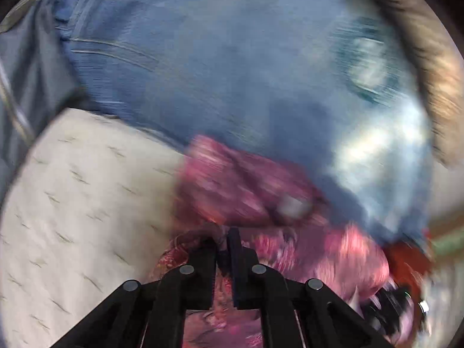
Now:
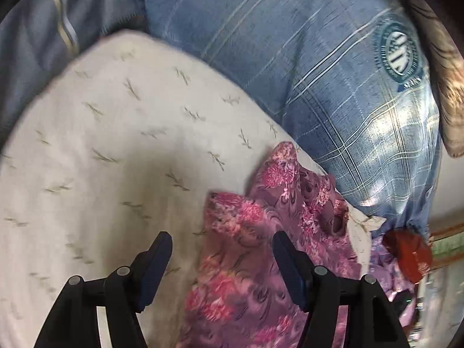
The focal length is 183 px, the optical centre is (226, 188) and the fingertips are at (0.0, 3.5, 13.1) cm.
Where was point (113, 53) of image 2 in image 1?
[58, 137]
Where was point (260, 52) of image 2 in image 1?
[195, 105]
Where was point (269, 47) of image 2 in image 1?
[205, 98]
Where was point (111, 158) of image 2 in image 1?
[70, 239]
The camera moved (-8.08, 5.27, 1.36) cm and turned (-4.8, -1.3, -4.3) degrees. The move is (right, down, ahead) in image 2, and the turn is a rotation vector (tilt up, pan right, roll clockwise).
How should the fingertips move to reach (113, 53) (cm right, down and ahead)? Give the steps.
Match in image 1: (58, 137)
Lens distortion: too large to triangulate
Estimated depth ≈ 14.0 cm
Right of the camera ≈ -13.2 cm
Down from the camera ≈ -15.8 cm
Offset = (right, down, depth) - fingertips = (-13.2, -15.8, 14.0) - (0.0, 3.5, 13.1) = (-13.2, -19.3, 0.9) cm
Between the fingers? no
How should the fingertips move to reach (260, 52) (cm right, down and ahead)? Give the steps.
Match in image 1: (195, 105)
Lens distortion: too large to triangulate
Estimated depth ≈ 19.1 cm
Right of the camera ≈ 4.5 cm
Down from the camera ≈ -18.0 cm
Offset = (right, down, depth) - fingertips = (4.5, -18.0, 19.1) - (0.0, 3.5, 13.1) = (4.5, -21.5, 6.0) cm
Between the fingers? no
